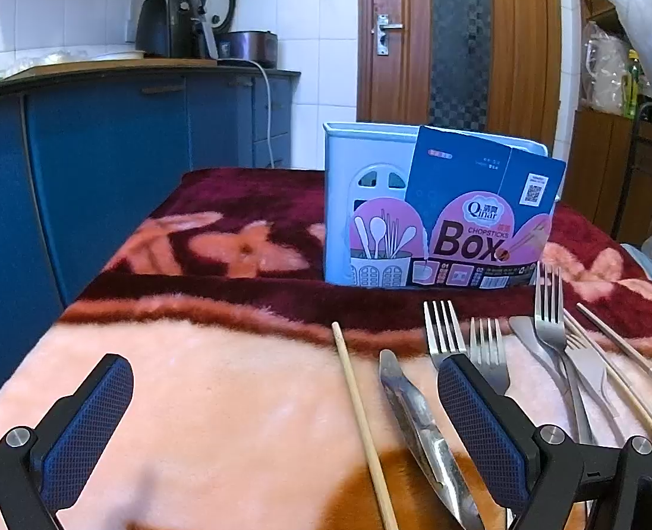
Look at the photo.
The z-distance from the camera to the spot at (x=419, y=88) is 1336 mm.
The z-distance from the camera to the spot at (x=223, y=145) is 1039 mm.
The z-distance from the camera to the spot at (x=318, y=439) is 149 mm.
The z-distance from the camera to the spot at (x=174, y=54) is 953 mm.
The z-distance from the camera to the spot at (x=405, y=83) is 1339 mm.
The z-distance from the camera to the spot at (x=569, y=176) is 1171 mm.
